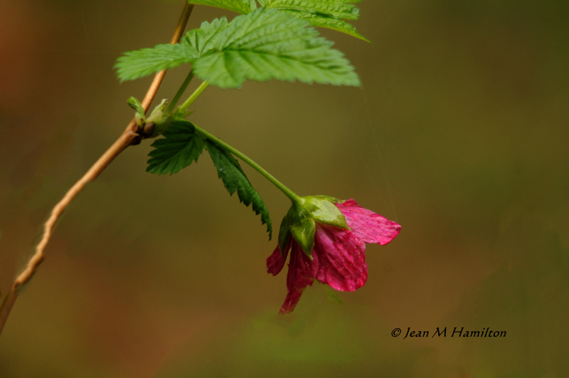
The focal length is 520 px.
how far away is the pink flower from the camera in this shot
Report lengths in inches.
About 4.7 in
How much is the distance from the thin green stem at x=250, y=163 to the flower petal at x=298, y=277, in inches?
About 1.1 in
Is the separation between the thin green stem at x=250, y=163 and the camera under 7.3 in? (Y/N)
Y
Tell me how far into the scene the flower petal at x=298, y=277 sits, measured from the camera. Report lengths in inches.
About 4.7 in
